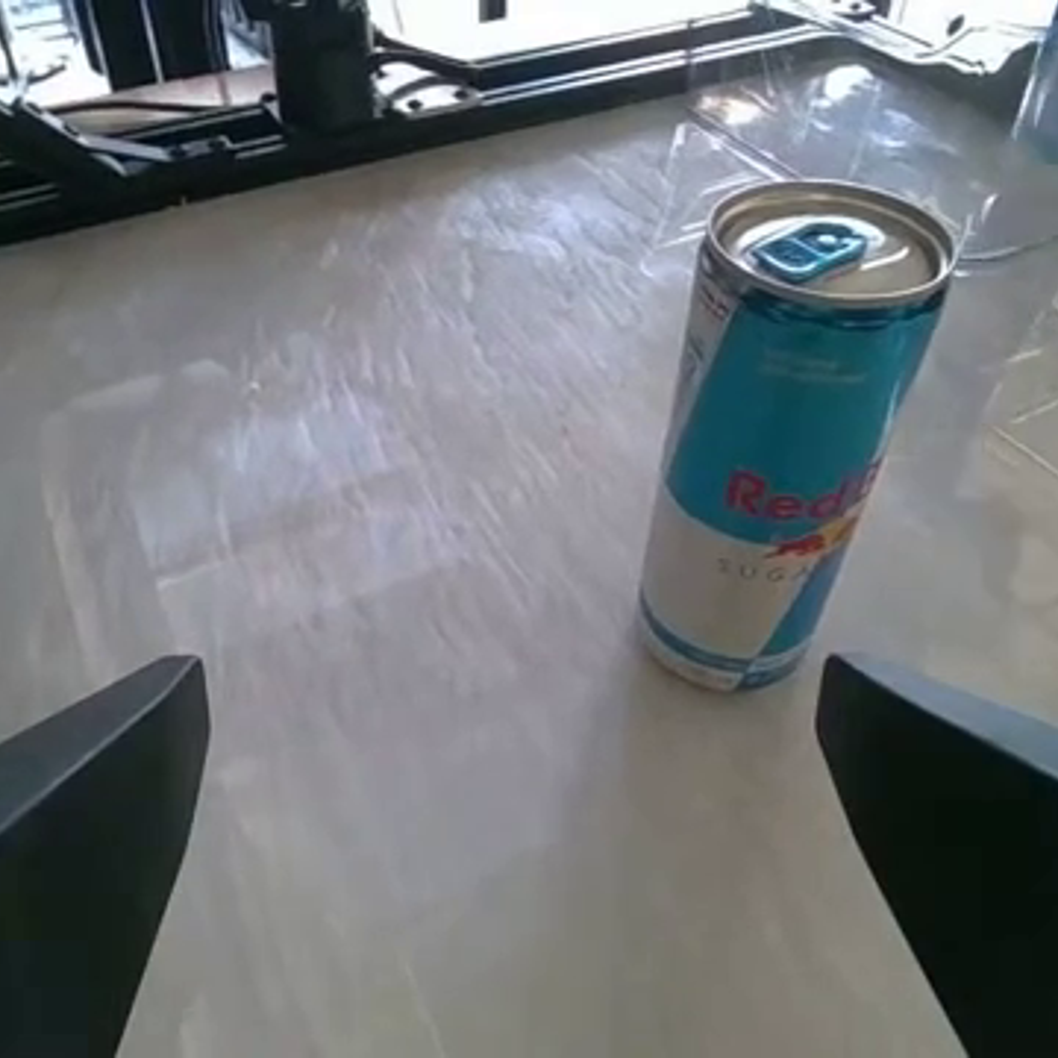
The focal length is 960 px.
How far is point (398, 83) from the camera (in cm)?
56.6
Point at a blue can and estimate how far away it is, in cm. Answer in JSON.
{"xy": [824, 260], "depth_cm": 19.9}
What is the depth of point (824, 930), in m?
0.234
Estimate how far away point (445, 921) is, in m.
0.238
